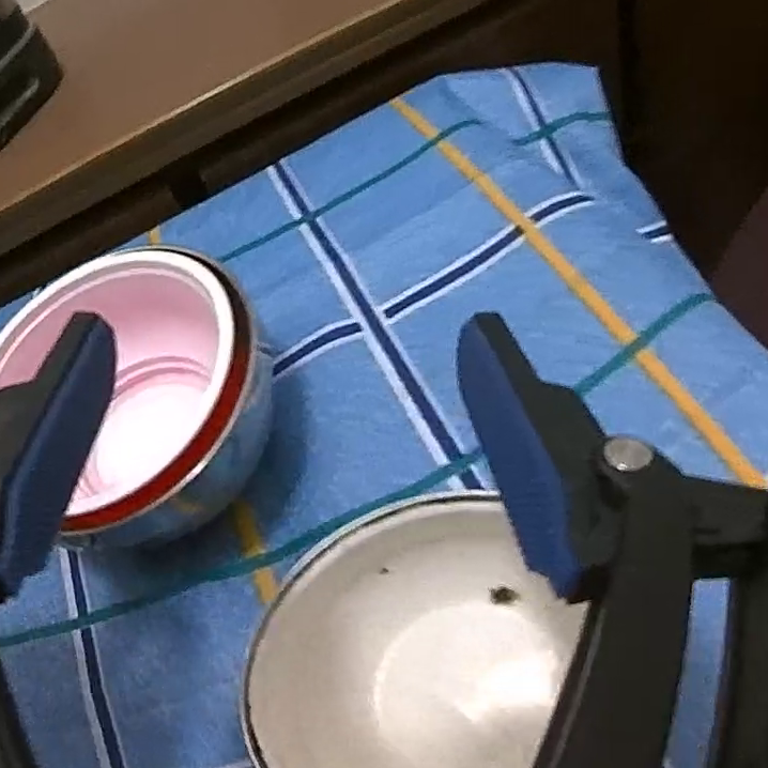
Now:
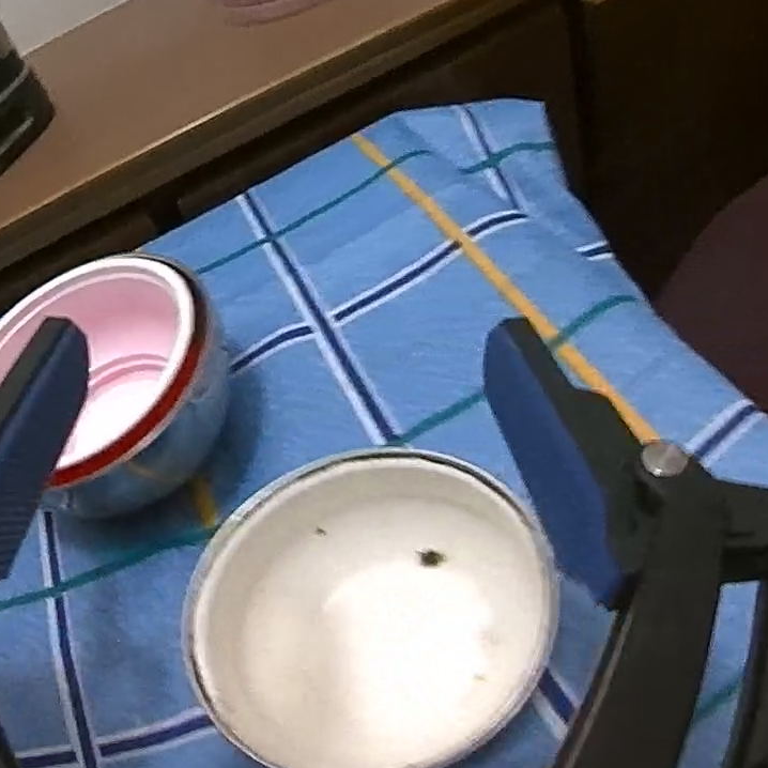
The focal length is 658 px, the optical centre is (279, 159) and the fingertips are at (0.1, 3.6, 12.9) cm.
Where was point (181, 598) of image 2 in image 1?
[229, 641]
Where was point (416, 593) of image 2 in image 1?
[488, 634]
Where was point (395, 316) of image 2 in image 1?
[453, 312]
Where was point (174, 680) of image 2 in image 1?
[220, 728]
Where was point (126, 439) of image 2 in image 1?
[172, 470]
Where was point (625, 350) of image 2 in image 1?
[707, 358]
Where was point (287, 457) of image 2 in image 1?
[338, 477]
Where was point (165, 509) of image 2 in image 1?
[203, 538]
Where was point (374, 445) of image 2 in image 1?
[438, 467]
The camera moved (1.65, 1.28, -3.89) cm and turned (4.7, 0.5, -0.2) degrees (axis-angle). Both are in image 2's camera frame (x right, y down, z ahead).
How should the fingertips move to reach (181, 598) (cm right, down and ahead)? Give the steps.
In image 1: (229, 641)
Lens distortion: too large to triangulate
Depth by eye: about 21.1 cm
Right of the camera: about -3.8 cm
Down from the camera: about 17.0 cm
Offset = (right, down, depth) - fingertips = (-3.8, 17.0, 21.1) - (0.1, 3.6, 12.9) = (-3.9, 13.4, 8.2) cm
Between the fingers? no
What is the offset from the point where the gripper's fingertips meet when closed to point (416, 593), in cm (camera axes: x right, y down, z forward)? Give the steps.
In image 1: (488, 634)
Lens distortion: too large to triangulate
Depth by eye: about 18.6 cm
Right of the camera: about 4.7 cm
Down from the camera: about 14.9 cm
Offset = (right, down, depth) - fingertips = (4.7, 14.9, 18.6) - (0.1, 3.6, 12.9) = (4.6, 11.3, 5.7) cm
Between the fingers? no
